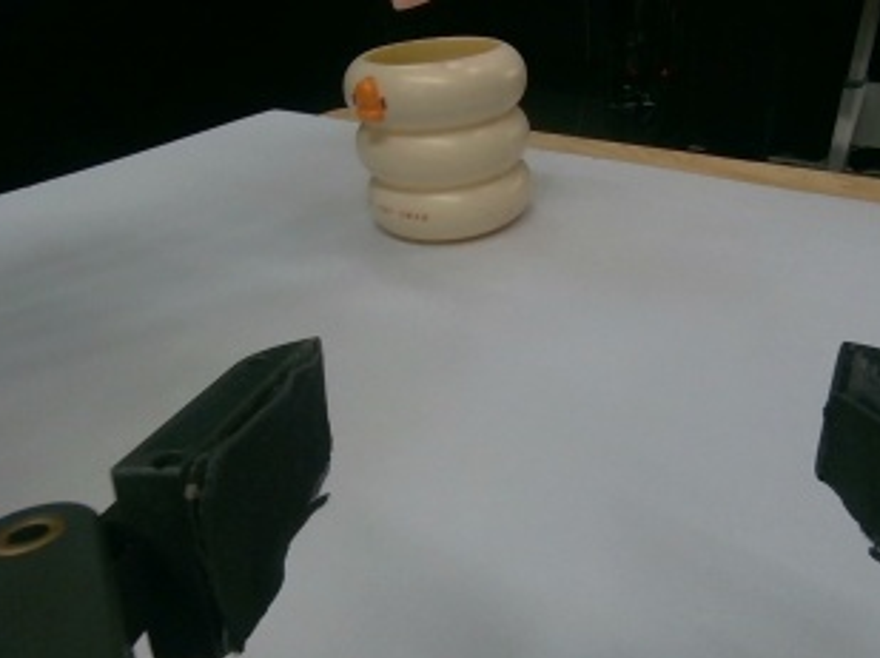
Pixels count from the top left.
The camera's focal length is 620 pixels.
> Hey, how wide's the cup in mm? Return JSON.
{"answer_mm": 95}
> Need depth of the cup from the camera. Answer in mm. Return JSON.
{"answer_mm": 313}
